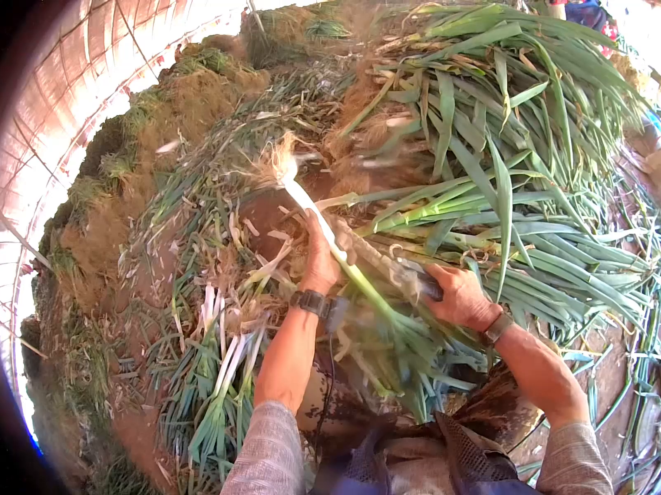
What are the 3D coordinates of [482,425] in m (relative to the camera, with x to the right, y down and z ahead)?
(0.266, 0.336, 0.320)

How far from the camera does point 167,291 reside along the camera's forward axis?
1298mm

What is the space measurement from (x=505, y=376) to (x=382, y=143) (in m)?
0.645

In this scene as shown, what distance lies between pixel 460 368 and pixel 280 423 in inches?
27.96

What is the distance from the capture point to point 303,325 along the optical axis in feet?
1.348

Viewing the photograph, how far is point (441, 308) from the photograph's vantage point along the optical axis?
0.383 m

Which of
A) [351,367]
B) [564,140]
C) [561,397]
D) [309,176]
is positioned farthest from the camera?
[309,176]

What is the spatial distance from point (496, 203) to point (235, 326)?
963mm

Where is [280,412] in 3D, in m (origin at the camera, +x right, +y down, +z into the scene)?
(-0.079, 0.225, 0.293)

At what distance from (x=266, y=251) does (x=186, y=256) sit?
20.44 inches

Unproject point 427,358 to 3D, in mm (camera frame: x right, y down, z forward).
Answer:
(277, 332, 660)

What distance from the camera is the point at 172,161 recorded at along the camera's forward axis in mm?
1724

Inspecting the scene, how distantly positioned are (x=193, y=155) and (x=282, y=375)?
2196 mm

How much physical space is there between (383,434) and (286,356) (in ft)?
0.839

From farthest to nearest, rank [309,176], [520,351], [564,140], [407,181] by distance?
[309,176] → [407,181] → [564,140] → [520,351]

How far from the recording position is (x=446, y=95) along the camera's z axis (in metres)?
0.452

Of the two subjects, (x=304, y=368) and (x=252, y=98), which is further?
(x=252, y=98)

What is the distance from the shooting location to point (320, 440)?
0.392m

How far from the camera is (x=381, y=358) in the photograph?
819mm

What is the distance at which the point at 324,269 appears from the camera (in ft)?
1.442

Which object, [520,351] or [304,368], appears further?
[304,368]

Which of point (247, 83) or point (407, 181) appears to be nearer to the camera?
point (407, 181)

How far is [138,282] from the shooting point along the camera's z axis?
143.7cm
